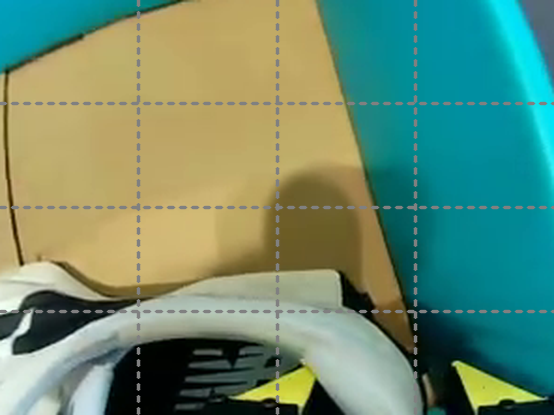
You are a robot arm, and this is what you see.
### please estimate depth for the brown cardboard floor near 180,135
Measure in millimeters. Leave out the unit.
205

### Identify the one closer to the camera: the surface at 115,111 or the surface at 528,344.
surface at 528,344

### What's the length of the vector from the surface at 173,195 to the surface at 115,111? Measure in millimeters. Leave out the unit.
62

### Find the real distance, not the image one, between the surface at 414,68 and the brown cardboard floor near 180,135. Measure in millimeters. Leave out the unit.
130

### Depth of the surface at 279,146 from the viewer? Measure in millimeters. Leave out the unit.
204

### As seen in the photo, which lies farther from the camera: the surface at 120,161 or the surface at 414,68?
surface at 120,161

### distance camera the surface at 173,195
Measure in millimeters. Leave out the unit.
202

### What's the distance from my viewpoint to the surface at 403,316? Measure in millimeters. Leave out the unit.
193

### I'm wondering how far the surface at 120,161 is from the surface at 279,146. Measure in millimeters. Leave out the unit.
88

